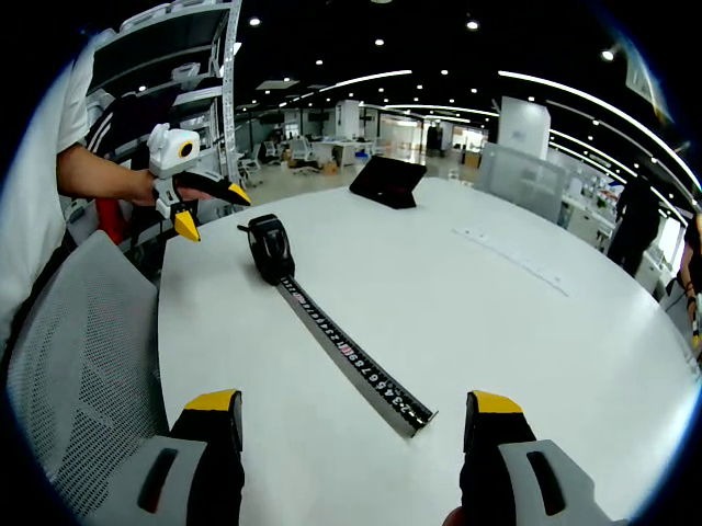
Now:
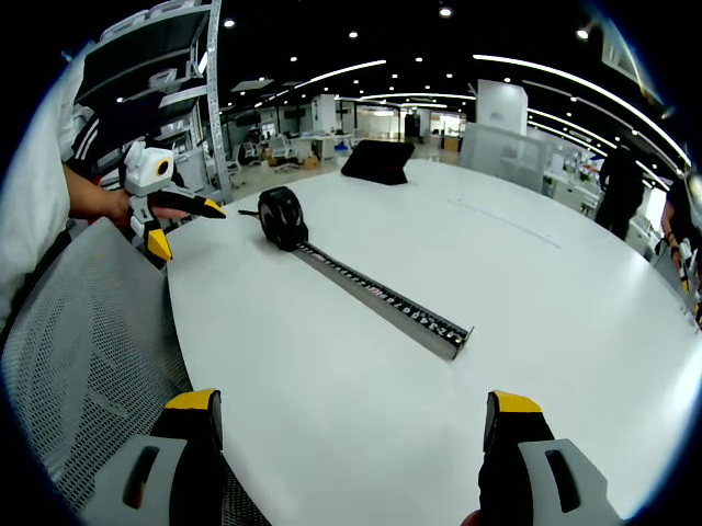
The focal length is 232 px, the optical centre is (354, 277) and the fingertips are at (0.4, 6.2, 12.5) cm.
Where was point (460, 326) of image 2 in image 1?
[425, 406]
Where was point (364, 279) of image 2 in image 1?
[339, 333]
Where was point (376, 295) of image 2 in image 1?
[346, 355]
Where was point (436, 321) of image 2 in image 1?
[401, 395]
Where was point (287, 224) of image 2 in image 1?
[272, 257]
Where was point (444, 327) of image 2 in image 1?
[409, 403]
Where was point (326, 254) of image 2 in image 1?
[307, 295]
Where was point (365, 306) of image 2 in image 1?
[334, 363]
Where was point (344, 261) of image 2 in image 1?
[325, 304]
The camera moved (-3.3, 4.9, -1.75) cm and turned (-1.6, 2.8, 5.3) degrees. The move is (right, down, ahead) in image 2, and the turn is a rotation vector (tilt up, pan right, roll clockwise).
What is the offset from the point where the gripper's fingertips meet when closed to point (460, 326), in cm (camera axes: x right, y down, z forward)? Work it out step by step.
In image 1: (425, 406)
Lens distortion: too large to triangulate
Depth by eye ~ 19.9 cm
Right of the camera ~ 10.0 cm
Down from the camera ~ 4.6 cm
From the fingertips = (right, down, depth) - fingertips = (10.0, 4.6, 19.9) - (0.4, 6.2, 12.5) = (9.6, -1.6, 7.4) cm
Would closing now pinch that exact spot? no
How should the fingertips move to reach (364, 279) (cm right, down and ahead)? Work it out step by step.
In image 1: (339, 333)
Lens distortion: small
With the camera's turn undone = (339, 333) rotated by (1.6, -2.8, -5.3) degrees = (333, 328)
Shift in y = 328 - 279 = 49 px
Pixels from centre = 328 - 277 = 51 px
Depth = (focal length * move down - pixels from centre * move ahead) / shift = (232 * 4.9 - 51 * (-1.75)) / 49 = (1136.8 - (-89.25)) / 49 = 1226.05 / 49 = 25.0 cm
Right of the camera = (x - centre x) * depth / focal length = (364 - 354) * 25.0 / 232 = 1.1 cm
Down from the camera = (y - centre y) * depth / focal length = (279 - 277) * 25.0 / 232 = 0.2 cm
From the fingertips = (right, down, depth) - fingertips = (1.1, 0.2, 25.0) - (0.4, 6.2, 12.5) = (0.7, -6.0, 12.5) cm
Would closing now pinch that exact spot? no
